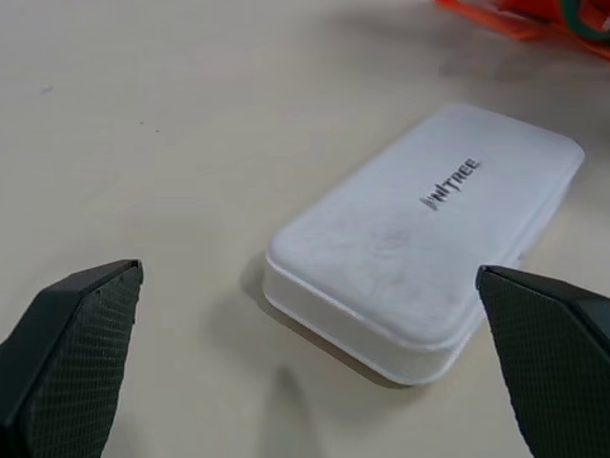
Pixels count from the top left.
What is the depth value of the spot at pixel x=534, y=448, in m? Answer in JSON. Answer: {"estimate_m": 0.081}
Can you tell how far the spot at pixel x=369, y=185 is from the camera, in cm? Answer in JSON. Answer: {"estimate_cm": 20.5}
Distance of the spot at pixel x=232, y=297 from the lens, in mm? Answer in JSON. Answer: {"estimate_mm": 191}
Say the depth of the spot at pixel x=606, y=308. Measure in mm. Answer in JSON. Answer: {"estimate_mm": 75}
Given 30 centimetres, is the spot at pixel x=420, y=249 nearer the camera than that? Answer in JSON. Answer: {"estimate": true}
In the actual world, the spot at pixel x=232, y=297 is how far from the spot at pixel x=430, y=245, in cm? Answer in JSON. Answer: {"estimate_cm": 7.6}
